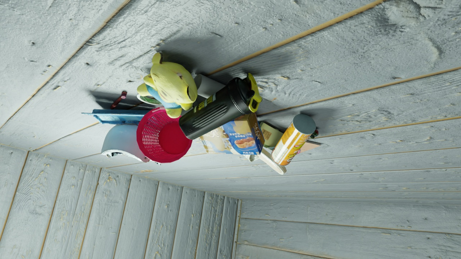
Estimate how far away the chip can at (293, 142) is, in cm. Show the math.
Edge pixels: (309, 116), (275, 162)
Physical span across the view ≈ 19.2 cm
Span in the image = sqrt((309 - 275)^2 + (162 - 116)^2) = 57 px
Focal length ≈ 330 px
Depth = focal length * physical span / span in the image = 330 * 19.2 / 57 = 111.2 cm
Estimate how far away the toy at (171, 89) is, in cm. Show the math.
Edge pixels: (143, 77), (192, 105)
Physical span across the view ≈ 14.4 cm
Span in the image = sqrt((192 - 143)^2 + (105 - 77)^2) = 56 px
Depth = focal length * physical span / span in the image = 330 * 14.4 / 56 = 84.9 cm
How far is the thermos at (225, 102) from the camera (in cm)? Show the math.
Edge pixels: (179, 124), (258, 89)
Physical span across the view ≈ 22.1 cm
Span in the image = sqrt((258 - 179)^2 + (124 - 89)^2) = 86 px
Depth = focal length * physical span / span in the image = 330 * 22.1 / 86 = 84.8 cm
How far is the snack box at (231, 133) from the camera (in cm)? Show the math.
Edge pixels: (199, 137), (264, 138)
Physical span across the view ≈ 21.5 cm
Span in the image = sqrt((264 - 199)^2 + (138 - 137)^2) = 65 px
Depth = focal length * physical span / span in the image = 330 * 21.5 / 65 = 109.2 cm
